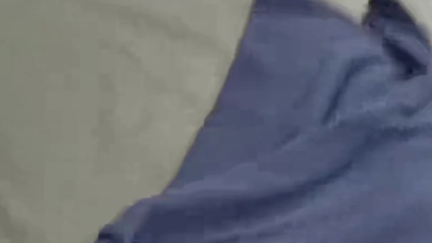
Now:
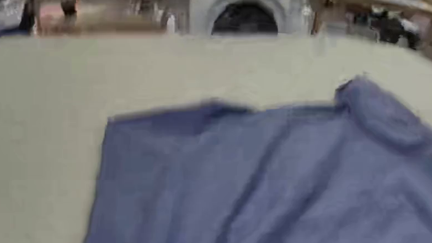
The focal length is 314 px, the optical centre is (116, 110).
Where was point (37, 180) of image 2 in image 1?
[21, 71]
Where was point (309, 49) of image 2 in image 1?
out of view
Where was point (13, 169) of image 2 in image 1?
out of view
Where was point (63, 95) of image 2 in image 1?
out of view
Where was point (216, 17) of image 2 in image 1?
out of view
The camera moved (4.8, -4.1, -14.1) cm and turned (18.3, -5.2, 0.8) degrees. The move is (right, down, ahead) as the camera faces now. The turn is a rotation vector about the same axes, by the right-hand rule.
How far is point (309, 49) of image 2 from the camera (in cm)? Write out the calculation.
Same point in image 1: out of view, so can't triangulate
Depth ≈ 89.7 cm
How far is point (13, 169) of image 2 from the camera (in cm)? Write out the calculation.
Same point in image 1: out of view, so can't triangulate
Depth ≈ 42.4 cm
